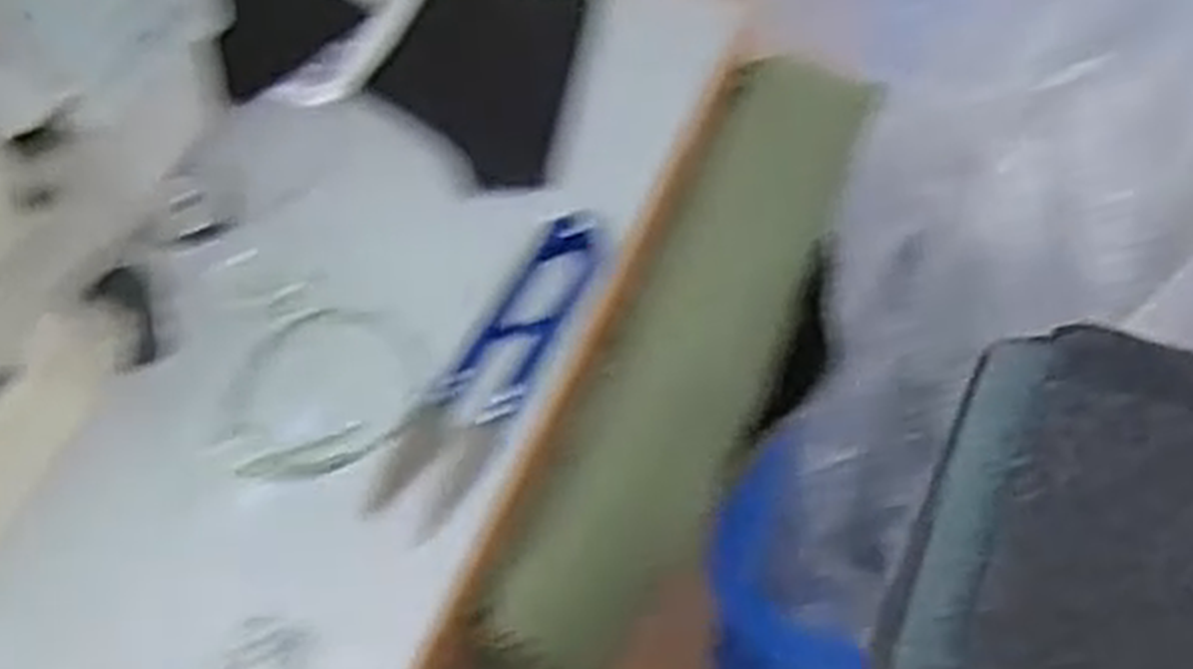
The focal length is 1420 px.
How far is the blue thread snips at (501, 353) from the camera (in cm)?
43.0
